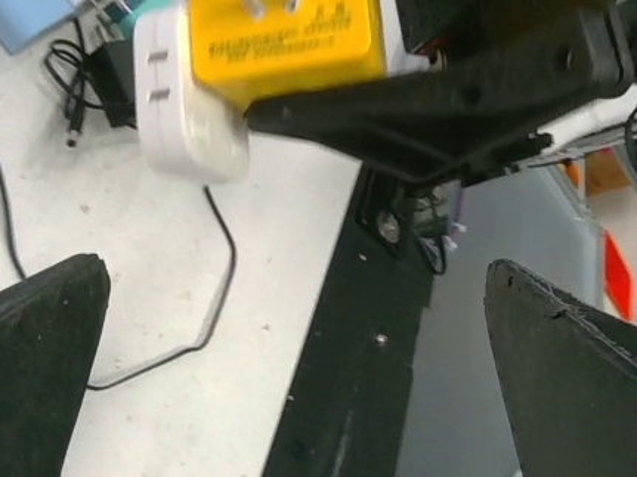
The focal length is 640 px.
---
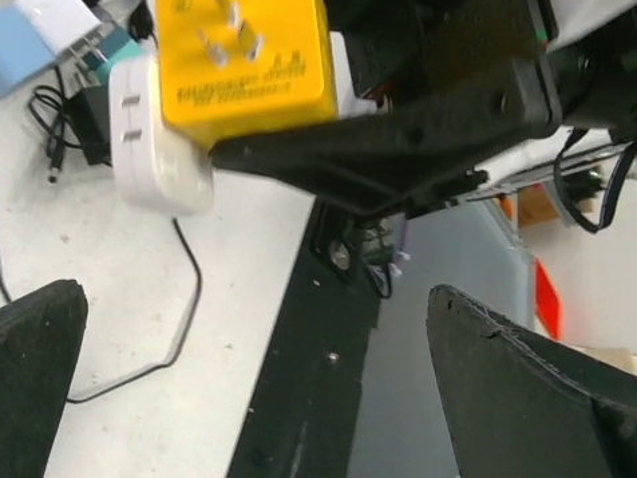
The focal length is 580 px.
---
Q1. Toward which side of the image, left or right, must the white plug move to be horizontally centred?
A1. right

